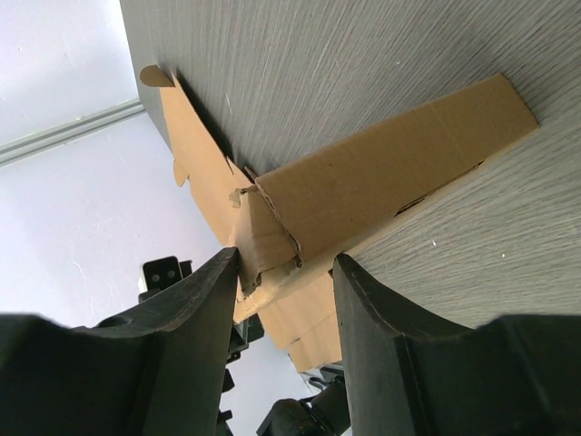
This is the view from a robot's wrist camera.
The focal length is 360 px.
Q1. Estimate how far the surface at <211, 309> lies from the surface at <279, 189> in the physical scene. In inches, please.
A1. 1.7

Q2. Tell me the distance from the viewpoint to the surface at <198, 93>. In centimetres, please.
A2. 49.2

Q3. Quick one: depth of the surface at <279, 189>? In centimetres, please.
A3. 11.7

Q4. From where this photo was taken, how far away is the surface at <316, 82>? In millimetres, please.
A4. 269

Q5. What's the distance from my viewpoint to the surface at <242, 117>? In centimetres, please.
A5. 40.8

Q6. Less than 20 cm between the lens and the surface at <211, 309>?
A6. Yes

